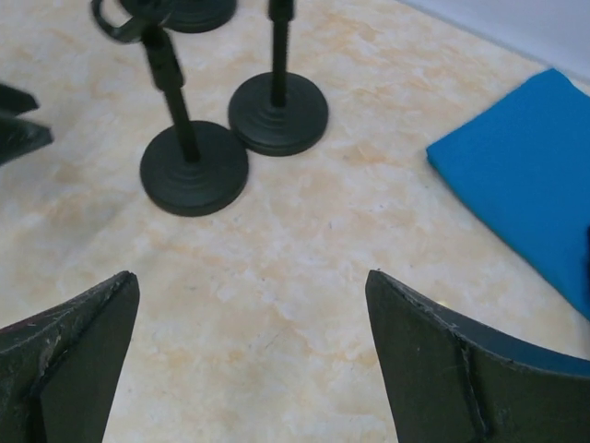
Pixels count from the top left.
Please compare pixel (520, 401) and pixel (1, 287) and say which is nearer to the camera.
pixel (520, 401)
Range to pixel (74, 382)? Round it.
approximately 9 cm
Does the camera see pixel (417, 77) at a greater distance than pixel (269, 197)? True or false?
true
Tell me the distance between the camera and pixel (487, 285). Round it.
approximately 37 cm
Checking: how far is pixel (385, 269) from my camera right now? Round it.
approximately 38 cm
Pixel (417, 77) from pixel (487, 285), distance? Round it.
approximately 26 cm
